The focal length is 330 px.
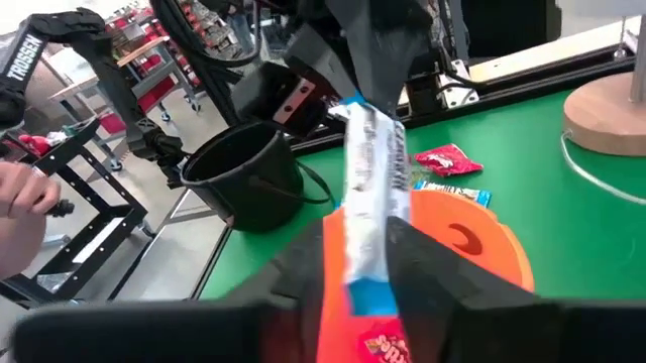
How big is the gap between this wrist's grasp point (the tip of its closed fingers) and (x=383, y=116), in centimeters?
6.2

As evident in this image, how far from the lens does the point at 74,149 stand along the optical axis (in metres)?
2.197

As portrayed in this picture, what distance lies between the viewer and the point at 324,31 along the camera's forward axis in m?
0.191

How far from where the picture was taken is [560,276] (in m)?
0.306

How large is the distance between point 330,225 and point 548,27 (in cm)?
244.8

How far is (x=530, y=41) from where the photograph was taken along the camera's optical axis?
200.8 centimetres

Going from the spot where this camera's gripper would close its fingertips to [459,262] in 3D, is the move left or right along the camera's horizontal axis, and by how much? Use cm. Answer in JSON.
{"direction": "right", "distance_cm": 2.1}

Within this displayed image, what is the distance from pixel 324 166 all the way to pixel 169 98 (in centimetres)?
439.1

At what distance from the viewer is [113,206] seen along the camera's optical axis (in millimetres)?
2676

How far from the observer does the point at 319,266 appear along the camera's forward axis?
89 mm

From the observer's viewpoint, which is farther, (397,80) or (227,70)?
(227,70)

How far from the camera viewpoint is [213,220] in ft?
7.414

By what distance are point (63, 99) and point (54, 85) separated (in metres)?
0.167

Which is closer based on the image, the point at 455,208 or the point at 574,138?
the point at 455,208

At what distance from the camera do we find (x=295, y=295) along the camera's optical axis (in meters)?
0.059

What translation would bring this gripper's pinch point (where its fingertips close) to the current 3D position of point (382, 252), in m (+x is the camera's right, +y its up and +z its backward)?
(0.010, -0.006, -0.002)

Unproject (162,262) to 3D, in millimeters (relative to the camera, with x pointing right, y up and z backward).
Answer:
(-1039, -540, -2128)

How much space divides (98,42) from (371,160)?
82.4cm

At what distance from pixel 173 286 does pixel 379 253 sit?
2.073 meters

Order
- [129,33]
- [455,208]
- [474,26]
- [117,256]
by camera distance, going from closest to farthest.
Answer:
[455,208] < [474,26] < [117,256] < [129,33]

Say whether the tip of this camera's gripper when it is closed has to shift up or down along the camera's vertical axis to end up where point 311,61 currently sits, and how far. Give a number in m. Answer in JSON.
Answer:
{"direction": "up", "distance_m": 0.091}

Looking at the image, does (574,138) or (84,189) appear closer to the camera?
(574,138)

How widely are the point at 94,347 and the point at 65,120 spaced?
449.0cm

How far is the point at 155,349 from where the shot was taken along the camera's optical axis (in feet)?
0.120

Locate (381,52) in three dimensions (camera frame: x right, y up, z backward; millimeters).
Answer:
(29, 63, -161)

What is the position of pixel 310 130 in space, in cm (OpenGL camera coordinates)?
(-0.9, 3.8, -25.3)

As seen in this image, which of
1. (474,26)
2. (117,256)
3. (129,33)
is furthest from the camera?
(129,33)
